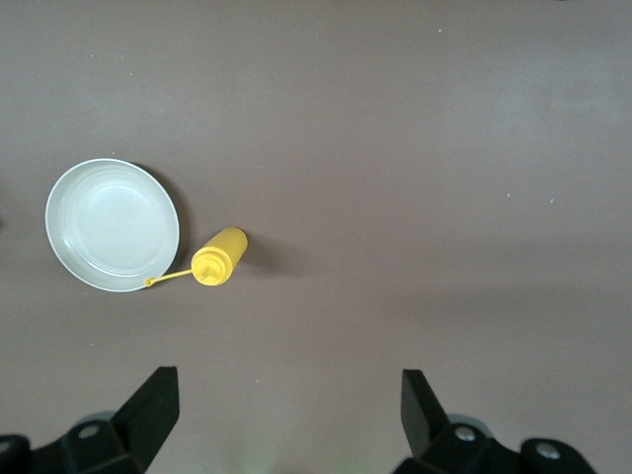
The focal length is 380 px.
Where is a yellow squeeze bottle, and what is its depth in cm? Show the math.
Pixel: (219, 257)
Edges: (193, 256), (213, 285)
Size in pixels = sqrt((213 - 193)^2 + (285 - 256)^2) = 35 px
Real size ≈ 4.1 cm
Distance = focal length * real size / size in pixels = 380 * 4.1 / 35 = 44.5 cm
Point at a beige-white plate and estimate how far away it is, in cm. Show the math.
Pixel: (112, 225)
Edges: (74, 167), (146, 278)
Size in pixels = sqrt((146 - 74)^2 + (278 - 167)^2) = 132 px
Real size ≈ 18.8 cm
Distance = focal length * real size / size in pixels = 380 * 18.8 / 132 = 54.1 cm
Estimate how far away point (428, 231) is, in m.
0.568
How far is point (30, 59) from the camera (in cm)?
53.4
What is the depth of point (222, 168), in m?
0.557
